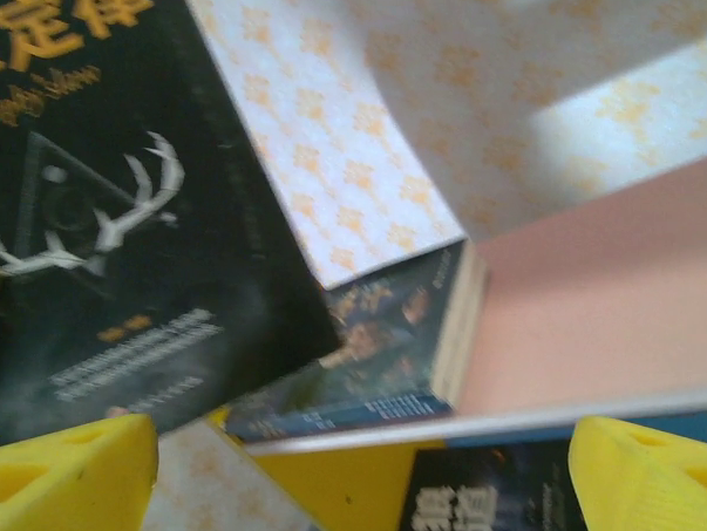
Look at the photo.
Q: How far into the scene is point 556,367, counting from the camera?
A: 0.246 m.
Q: Estimate the real-world distance between point 34,430 and point 413,501.
A: 0.439 m.
Q: Find the distance between point 556,367 and point 360,290.
A: 0.195 m.
Q: Point 339,61: more than 1 m from the lens or not? Reply YES or NO.
A: NO.
Q: In this photo, does point 413,501 lie less than 1.1 m from the point the shot was taken from? Reply YES or NO.
A: YES.
Q: Taking point 82,366 as the reference, how far behind it is point 360,290 in depth?
A: 0.238 m.
Q: Give me the direct distance from point 82,366 to point 69,433.
A: 0.099 m.
Q: What distance separates point 34,430 from the camera?
A: 0.166 m.
